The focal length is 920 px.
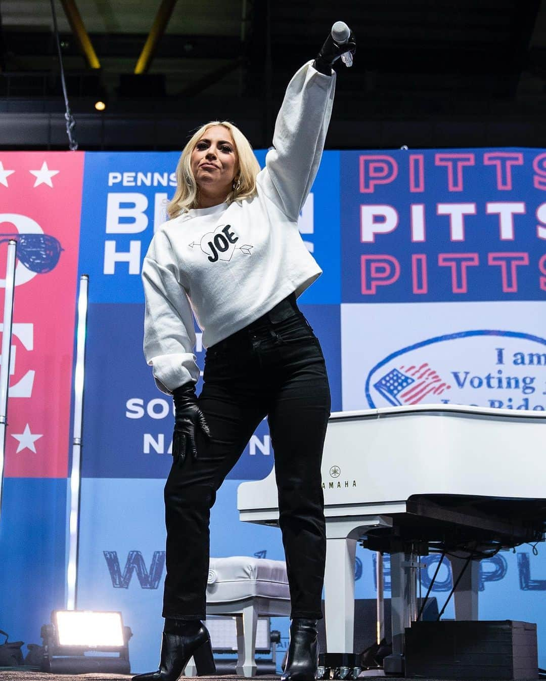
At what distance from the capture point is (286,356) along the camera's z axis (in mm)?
1684

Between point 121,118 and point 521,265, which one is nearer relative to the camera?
point 521,265

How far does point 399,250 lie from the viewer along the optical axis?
4.83 metres

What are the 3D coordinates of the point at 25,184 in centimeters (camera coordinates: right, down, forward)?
(-135, -85, 498)

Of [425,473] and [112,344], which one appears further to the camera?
[112,344]

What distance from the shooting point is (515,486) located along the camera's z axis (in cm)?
273

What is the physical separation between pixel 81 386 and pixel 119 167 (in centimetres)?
129

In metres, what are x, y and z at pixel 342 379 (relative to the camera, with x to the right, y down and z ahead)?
(0.35, 0.20, 4.70)

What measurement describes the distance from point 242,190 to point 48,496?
3133 millimetres

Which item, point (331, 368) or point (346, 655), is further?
point (331, 368)

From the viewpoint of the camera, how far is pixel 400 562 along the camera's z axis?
3.13 m

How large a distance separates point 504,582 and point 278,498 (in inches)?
123

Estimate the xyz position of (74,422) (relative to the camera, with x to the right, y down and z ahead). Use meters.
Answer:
(-1.01, 0.42, 4.64)

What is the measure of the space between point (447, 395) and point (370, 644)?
4.79 feet

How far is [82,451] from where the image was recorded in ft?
15.1

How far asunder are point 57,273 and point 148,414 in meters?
0.90

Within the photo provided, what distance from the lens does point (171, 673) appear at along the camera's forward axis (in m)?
1.58

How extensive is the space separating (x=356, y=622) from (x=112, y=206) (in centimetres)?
254

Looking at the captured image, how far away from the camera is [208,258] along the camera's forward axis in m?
1.73

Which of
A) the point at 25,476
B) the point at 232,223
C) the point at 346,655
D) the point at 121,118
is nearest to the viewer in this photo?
the point at 232,223

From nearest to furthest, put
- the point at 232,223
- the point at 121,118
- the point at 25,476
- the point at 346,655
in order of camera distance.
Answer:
1. the point at 232,223
2. the point at 346,655
3. the point at 25,476
4. the point at 121,118

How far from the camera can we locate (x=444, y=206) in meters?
4.89

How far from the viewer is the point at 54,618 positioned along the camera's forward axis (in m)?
4.00
